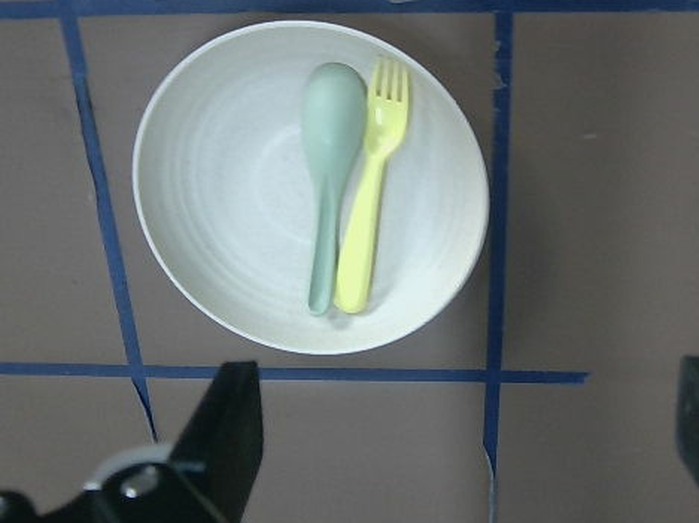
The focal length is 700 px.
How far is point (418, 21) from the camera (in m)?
0.38
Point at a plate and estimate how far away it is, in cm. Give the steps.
Location: (224, 204)
Edge pixels: (133, 187), (486, 187)
Apparent size = 486 - 133 = 353 px
Physical size ≈ 19.6 cm
Distance from the camera = focal length · physical size / apparent size = 700 · 19.6 / 353 = 38.9 cm
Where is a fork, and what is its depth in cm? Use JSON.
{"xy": [386, 100], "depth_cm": 37.9}
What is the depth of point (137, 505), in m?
0.09
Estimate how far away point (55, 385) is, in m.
0.47
